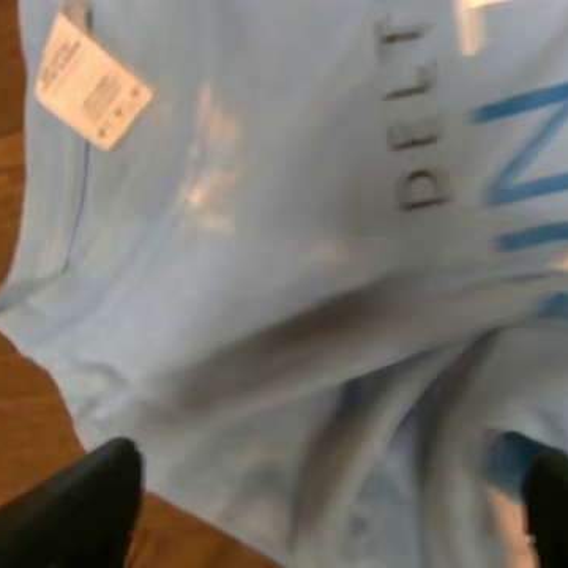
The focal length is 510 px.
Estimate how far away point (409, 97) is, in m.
0.157
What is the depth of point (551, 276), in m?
0.161
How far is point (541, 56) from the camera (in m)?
0.149
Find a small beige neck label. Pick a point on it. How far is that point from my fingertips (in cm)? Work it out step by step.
Where the fingertips would meet: at (333, 466), depth ≈ 9.5 cm
Small beige neck label: at (89, 89), depth ≈ 16.4 cm
Forward = object depth - fingertip depth = 16.4 - 9.5 = 6.9 cm
Right of the fingertips ≈ -7.9 cm
Down from the fingertips ≈ -9.7 cm
Straight-line distance = √(forward² + right² + down²) = √(6.9² + (-7.9)² + (-9.7)²) = 14.3 cm
